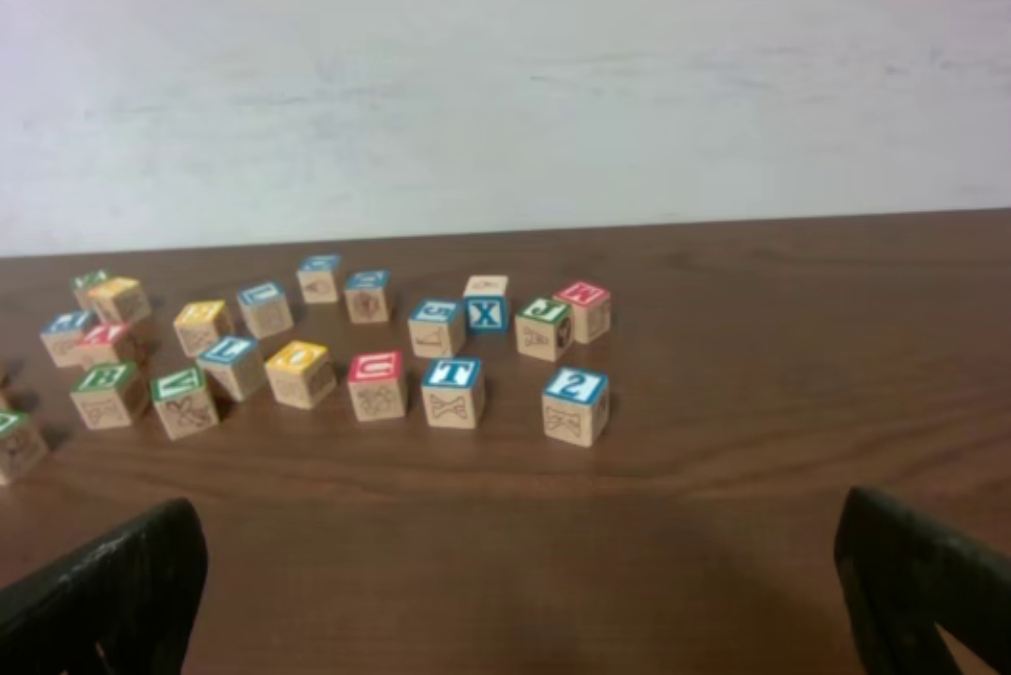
Q1. Is the wooden block at (573,399) more than 7 cm wide from edge to edge? Answer yes or no.
A1. no

Q2. Do you think the cube at (452,385) is too wide for the gripper fingers if they open to 2 cm? Answer yes or no.
A2. yes

